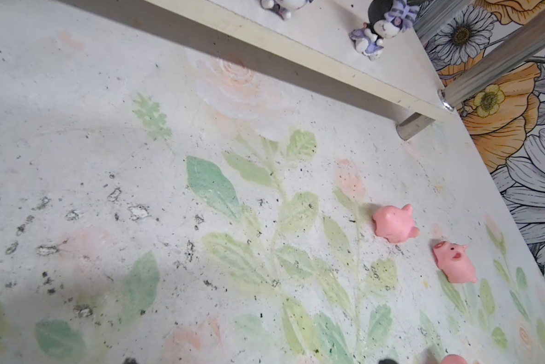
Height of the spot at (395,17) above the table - 10.5 centimetres
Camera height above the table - 17.3 centimetres
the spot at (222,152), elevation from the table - 0.0 centimetres
